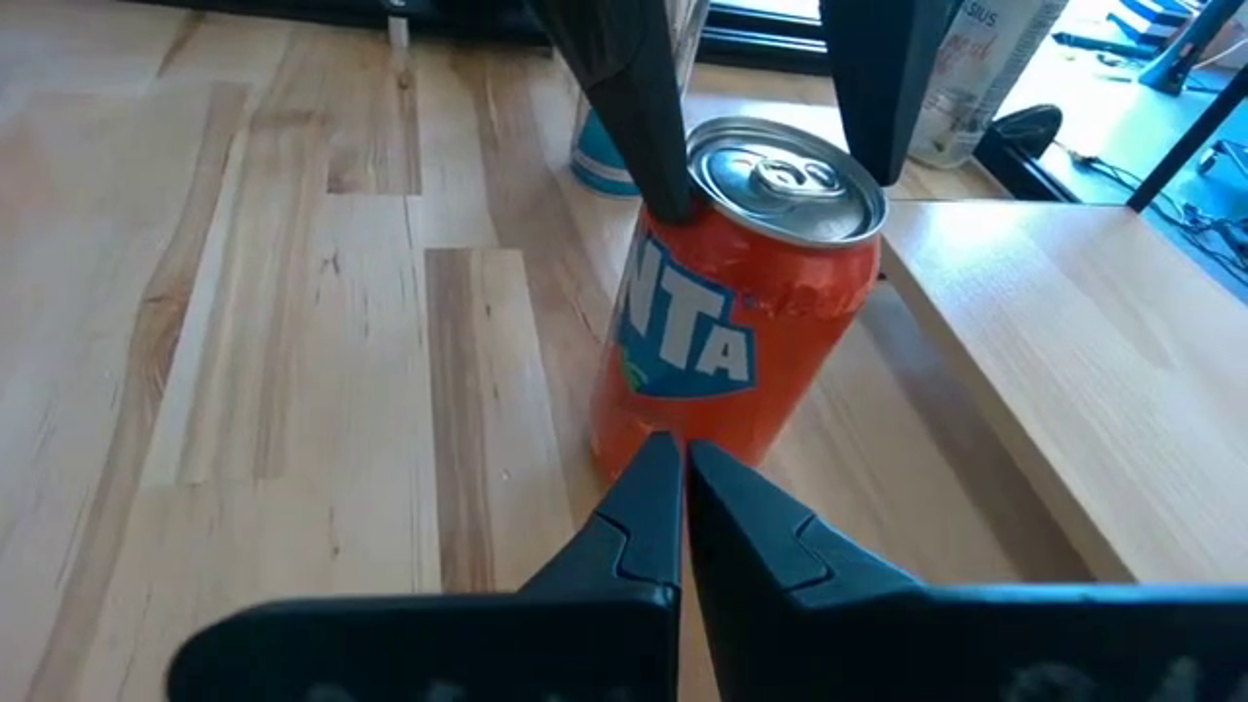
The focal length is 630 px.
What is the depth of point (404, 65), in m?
0.393
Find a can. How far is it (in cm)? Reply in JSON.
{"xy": [747, 281], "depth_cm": 14.5}
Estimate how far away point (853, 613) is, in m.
0.045
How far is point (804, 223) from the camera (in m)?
0.144
